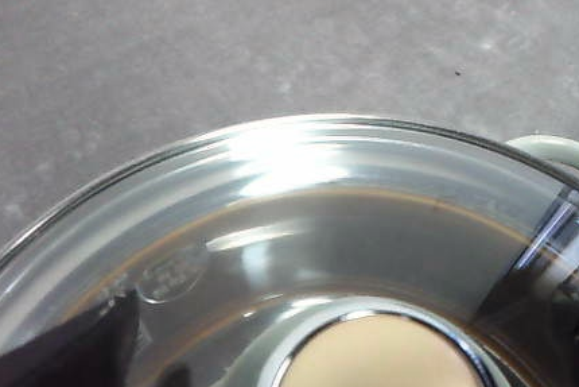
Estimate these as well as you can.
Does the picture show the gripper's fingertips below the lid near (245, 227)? Yes.
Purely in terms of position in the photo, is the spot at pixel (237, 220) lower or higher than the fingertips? In the photo, the spot at pixel (237, 220) appears higher than the fingertips.
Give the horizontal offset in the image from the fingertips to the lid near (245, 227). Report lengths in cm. Approximately 3.5 centimetres left.
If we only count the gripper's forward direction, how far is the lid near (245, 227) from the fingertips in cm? 7.8 centimetres.
